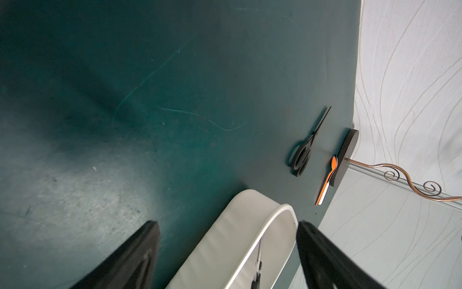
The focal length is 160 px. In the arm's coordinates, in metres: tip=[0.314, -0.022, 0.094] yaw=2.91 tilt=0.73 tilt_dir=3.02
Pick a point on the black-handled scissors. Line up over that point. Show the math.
Black-handled scissors: at (302, 155)
Spot straight below the gripper: (170, 170)
Gap right in the picture: about 0.271 m
Gap up in the picture: about -0.077 m, after correcting for the viewing angle (in raw pixels, the point is above the landing spot)
Picture right, in the arm's axes = (cos(yaw), sin(yaw)) = (cos(2.91), sin(2.91)) = (-0.973, 0.230)
Picture up, in the arm's axes = (-sin(yaw), cos(yaw)) = (-0.230, -0.973)
Move = gap right * picture right + gap up * picture up = 0.271 * (-0.973, 0.230) + (-0.077) * (-0.230, -0.973) = (-0.246, 0.137) m
New position = tip + move = (0.314, -0.022) + (-0.246, 0.137) = (0.068, 0.115) m
Length of the move = sqrt((-0.246)^2 + 0.137^2) = 0.282 m
Already lined up (within 0.02 m)? 0.282 >= 0.02, so no
